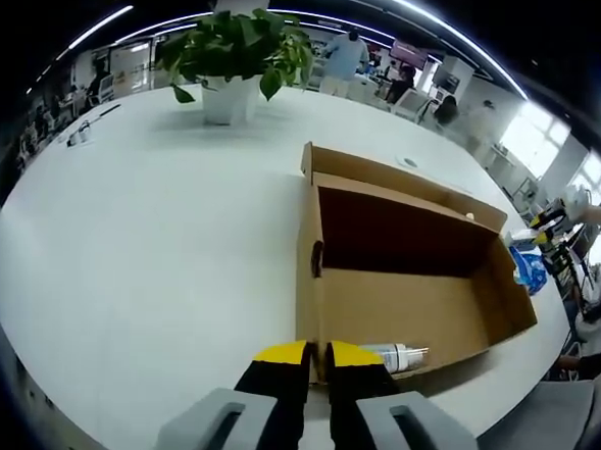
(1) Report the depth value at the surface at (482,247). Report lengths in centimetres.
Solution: approx. 22.7 cm
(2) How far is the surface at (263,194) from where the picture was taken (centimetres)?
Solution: approx. 30.6 cm
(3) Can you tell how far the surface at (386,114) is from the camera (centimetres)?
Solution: approx. 85.3 cm
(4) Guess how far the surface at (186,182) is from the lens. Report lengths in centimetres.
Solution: approx. 29.9 cm
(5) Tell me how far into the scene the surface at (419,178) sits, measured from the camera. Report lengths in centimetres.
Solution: approx. 33.9 cm
